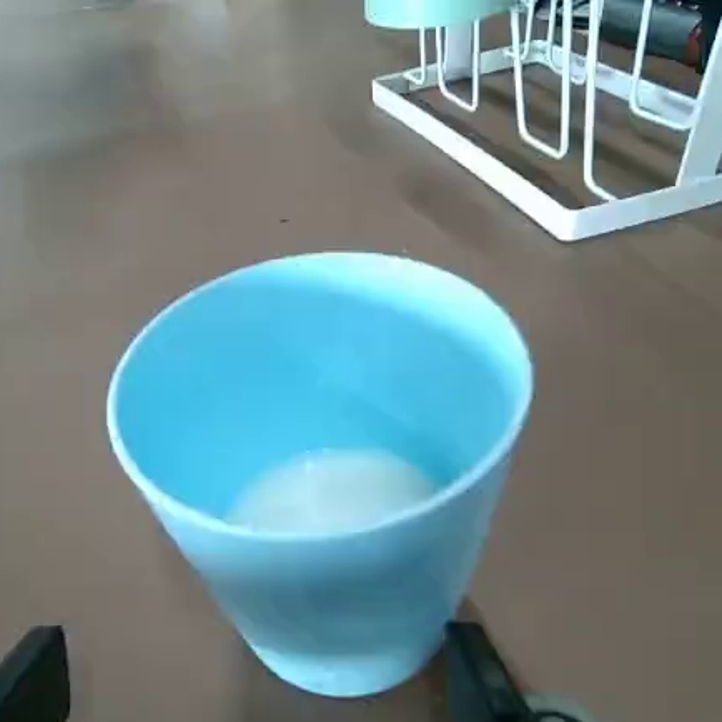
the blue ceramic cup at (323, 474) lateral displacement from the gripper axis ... 1.5 centimeters right
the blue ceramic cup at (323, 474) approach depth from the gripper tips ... 2.3 centimeters
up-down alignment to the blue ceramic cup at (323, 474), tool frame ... 3.3 centimeters up
